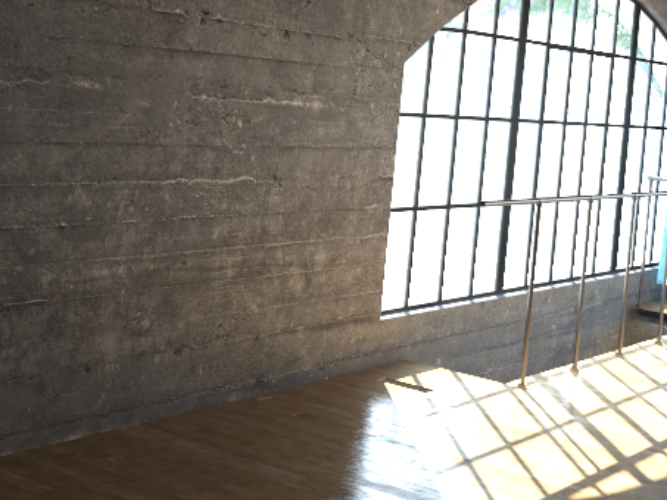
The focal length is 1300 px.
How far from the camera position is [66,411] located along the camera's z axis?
443cm

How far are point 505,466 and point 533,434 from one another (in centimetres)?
49

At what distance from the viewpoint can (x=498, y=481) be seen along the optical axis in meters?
4.49

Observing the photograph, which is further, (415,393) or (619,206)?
(619,206)

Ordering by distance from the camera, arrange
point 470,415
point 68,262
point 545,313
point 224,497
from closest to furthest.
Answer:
point 224,497
point 68,262
point 470,415
point 545,313

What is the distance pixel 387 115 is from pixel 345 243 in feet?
2.00

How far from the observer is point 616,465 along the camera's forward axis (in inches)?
190

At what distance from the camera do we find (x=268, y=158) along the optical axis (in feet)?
16.8

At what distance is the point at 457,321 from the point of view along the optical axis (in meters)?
6.57

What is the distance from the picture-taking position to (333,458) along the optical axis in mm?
4560

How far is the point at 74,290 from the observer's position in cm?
436

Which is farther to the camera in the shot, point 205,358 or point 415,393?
point 415,393

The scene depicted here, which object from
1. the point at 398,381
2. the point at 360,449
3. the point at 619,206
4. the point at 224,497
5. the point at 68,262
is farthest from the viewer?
the point at 619,206

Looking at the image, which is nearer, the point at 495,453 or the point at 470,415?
the point at 495,453

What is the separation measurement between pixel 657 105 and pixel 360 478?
89.6ft

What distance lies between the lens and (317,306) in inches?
218

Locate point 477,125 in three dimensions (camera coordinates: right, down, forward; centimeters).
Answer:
(387, -333, 3478)

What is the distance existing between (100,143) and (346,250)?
1.60 metres

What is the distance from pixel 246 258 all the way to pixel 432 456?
1.04 m

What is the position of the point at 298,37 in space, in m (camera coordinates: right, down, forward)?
(-0.14, -0.85, 5.14)

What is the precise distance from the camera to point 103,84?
169 inches

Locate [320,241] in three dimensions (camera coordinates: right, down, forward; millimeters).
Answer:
(-56, -37, 5488)

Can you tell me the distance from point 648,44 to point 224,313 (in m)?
24.9
